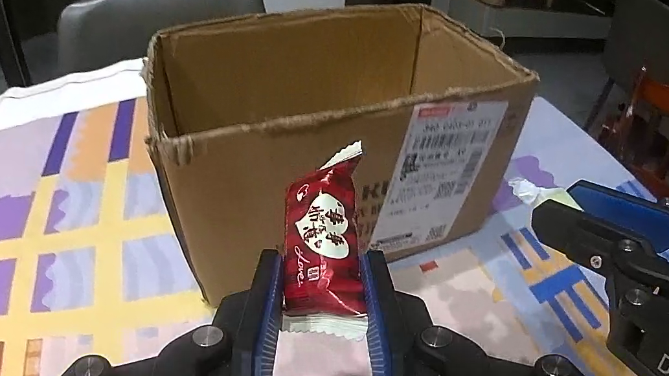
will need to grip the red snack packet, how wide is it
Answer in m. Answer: about 0.021 meters
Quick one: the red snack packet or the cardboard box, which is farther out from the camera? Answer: the cardboard box
